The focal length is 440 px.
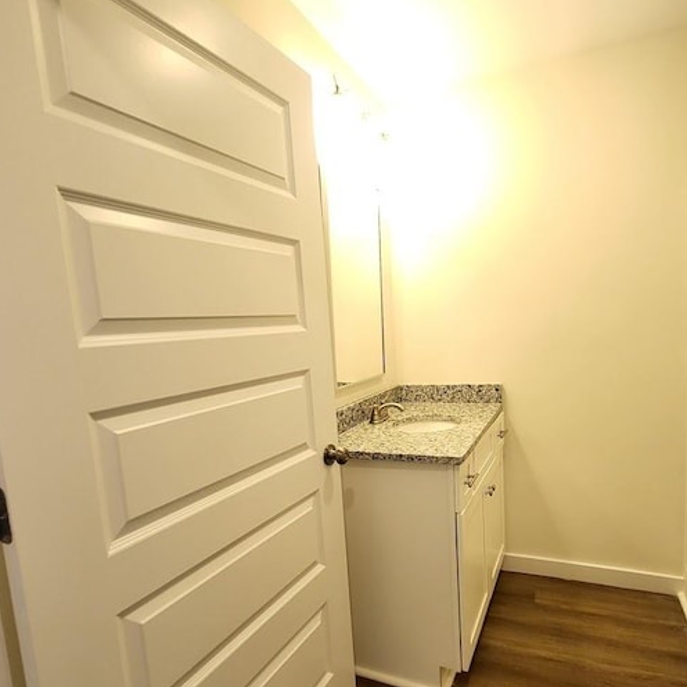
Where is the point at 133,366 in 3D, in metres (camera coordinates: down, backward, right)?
(0.05, -0.82, -0.37)

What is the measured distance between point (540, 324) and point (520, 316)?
107 mm

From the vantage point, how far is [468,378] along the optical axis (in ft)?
7.60

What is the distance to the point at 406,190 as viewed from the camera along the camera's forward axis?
243 cm

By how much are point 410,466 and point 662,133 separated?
71.2 inches

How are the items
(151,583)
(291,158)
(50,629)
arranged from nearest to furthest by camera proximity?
(50,629), (151,583), (291,158)

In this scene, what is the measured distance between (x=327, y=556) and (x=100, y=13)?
1.35 m

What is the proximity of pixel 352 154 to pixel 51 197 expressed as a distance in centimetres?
154

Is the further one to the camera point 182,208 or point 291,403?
point 291,403

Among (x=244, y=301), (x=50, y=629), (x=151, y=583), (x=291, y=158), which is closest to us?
(x=50, y=629)

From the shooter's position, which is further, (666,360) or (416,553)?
(666,360)

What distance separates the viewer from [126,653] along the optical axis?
773 mm

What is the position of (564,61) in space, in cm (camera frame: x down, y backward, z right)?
(-127, -208, 101)

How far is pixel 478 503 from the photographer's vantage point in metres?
1.67

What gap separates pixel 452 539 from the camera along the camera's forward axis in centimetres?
144

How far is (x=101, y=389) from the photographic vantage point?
0.77 meters

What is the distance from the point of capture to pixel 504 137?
2.20m

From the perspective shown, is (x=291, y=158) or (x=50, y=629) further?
(x=291, y=158)

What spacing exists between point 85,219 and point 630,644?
2299 mm

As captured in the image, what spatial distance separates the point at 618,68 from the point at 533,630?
2.48 meters

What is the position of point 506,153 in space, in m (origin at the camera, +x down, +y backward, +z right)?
(-0.91, -2.19, 0.80)

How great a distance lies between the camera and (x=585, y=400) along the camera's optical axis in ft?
6.84

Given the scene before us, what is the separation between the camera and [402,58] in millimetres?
2097
